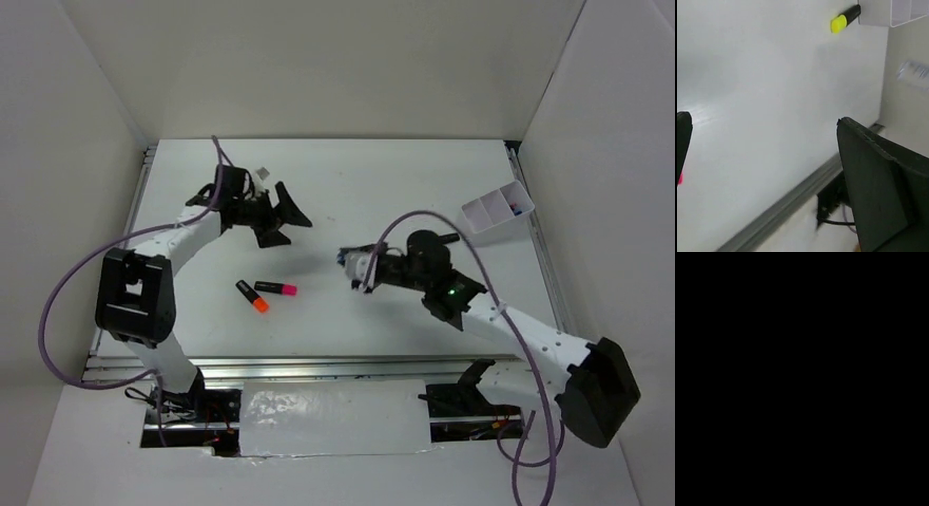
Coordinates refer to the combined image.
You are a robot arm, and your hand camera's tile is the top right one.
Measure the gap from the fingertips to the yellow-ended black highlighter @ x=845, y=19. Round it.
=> 41 cm
